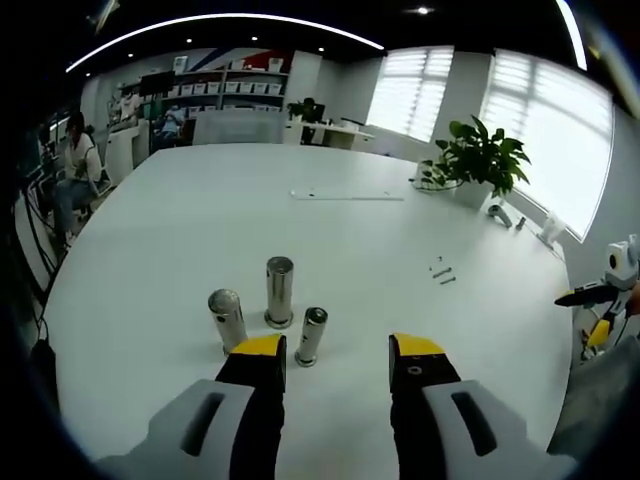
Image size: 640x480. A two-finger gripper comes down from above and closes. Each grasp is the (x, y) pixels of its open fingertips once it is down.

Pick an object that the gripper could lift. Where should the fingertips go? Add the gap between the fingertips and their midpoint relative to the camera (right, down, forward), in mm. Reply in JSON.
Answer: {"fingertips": [[285, 332], [335, 345]], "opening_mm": 35, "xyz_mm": [-16, 65, 134]}

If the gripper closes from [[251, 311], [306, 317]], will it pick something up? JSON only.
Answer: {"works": false, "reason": "slips"}

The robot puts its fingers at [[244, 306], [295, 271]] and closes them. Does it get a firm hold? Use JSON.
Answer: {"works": true}

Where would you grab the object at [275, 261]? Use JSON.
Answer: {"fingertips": [[253, 292], [304, 295]]}

